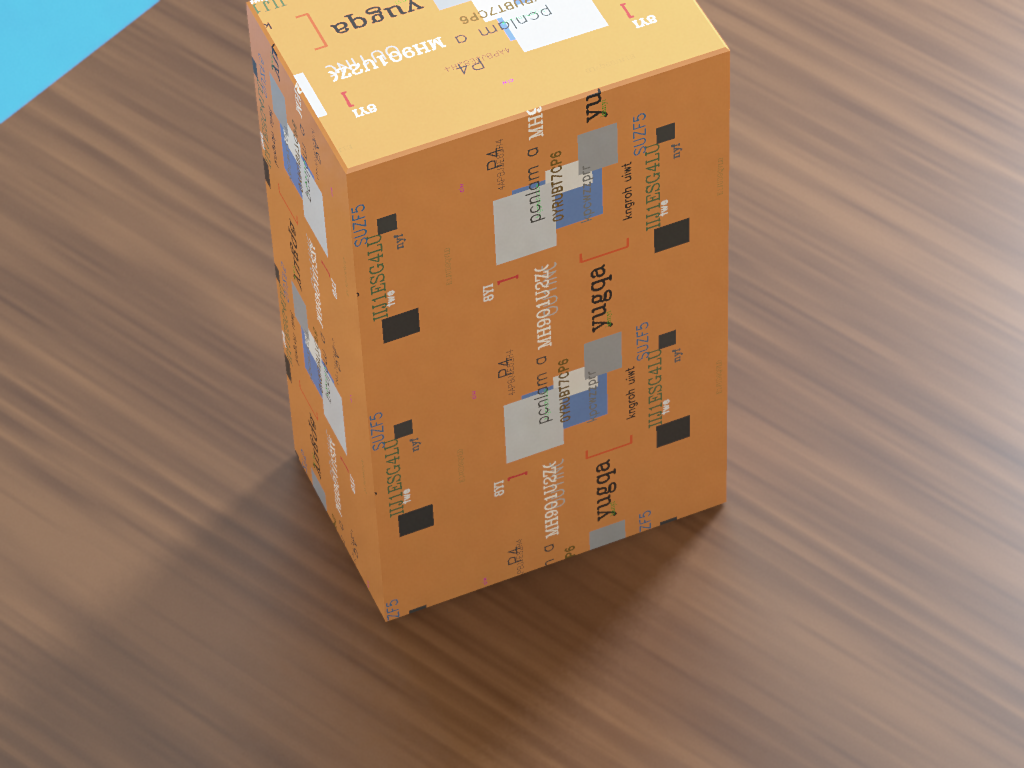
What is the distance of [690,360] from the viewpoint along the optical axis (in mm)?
991

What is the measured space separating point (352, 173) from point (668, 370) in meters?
0.125

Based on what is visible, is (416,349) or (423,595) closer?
(416,349)

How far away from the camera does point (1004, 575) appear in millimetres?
1017

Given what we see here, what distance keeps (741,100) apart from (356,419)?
0.709 ft

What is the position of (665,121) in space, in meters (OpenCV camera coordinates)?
(0.035, -0.060, 0.928)

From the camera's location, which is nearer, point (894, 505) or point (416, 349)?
point (416, 349)

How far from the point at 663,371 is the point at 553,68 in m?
0.103

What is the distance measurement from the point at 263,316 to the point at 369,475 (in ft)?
0.403

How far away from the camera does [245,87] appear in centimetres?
114.8

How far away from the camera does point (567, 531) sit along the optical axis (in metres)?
1.017

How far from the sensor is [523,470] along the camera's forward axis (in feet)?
3.260

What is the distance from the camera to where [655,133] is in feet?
3.050

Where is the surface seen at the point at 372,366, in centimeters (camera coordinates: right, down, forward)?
(-3.3, -0.4, 94.5)

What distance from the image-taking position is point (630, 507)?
1.021m

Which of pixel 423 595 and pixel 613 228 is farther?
pixel 423 595

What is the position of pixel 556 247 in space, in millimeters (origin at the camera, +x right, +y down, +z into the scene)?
(10, -32, 943)

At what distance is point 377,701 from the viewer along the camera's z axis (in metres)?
0.996

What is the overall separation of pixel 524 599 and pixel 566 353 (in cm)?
7.8

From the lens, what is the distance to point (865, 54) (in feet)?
3.769

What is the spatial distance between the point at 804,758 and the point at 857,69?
245mm
